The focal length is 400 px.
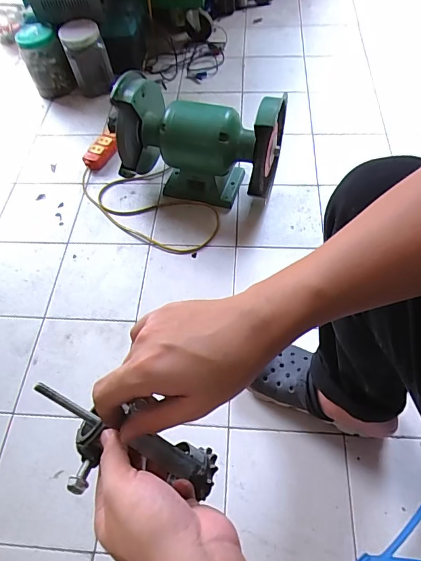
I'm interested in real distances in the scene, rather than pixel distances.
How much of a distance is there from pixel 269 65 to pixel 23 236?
3.083 feet

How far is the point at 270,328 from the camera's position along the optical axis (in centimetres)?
25.8

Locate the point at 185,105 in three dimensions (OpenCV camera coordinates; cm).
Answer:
(-5.3, -37.8, 86.0)

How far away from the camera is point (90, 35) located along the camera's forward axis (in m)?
1.12

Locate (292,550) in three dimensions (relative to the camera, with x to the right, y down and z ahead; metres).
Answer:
(0.124, 0.408, 0.603)

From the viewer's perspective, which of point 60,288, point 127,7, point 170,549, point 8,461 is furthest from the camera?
point 127,7

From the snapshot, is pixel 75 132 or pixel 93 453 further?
pixel 75 132

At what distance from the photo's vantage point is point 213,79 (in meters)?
1.27

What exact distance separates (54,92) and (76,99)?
0.243 feet

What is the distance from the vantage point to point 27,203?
103.0 centimetres

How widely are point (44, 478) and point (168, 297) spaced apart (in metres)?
0.40

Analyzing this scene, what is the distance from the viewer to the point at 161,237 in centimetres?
92.9

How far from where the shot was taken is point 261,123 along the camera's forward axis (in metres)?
0.78

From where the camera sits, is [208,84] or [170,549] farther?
[208,84]

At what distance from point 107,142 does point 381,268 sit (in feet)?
3.19

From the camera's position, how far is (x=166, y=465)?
1.026 ft

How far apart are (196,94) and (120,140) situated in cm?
47.0

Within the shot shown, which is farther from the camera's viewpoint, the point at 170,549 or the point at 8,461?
the point at 8,461

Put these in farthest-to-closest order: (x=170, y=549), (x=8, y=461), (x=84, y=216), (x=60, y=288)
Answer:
(x=84, y=216) > (x=60, y=288) > (x=8, y=461) > (x=170, y=549)

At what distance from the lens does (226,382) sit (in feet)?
0.84

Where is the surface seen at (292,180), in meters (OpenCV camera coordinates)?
(0.245, -0.299, 1.187)

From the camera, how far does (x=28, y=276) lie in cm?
90.4

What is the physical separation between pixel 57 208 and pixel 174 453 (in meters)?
0.84
